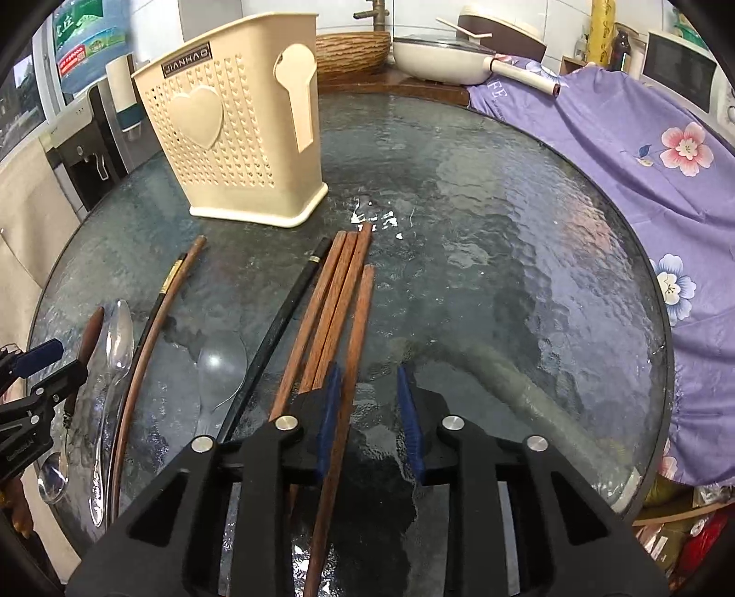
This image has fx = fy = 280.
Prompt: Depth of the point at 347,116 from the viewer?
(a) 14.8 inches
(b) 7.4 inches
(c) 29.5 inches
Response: a

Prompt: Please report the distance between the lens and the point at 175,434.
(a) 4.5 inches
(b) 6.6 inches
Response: a

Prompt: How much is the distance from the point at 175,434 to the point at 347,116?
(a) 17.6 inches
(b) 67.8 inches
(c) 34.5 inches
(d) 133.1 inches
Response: a

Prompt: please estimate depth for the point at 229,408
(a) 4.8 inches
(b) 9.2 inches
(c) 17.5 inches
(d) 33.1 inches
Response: a

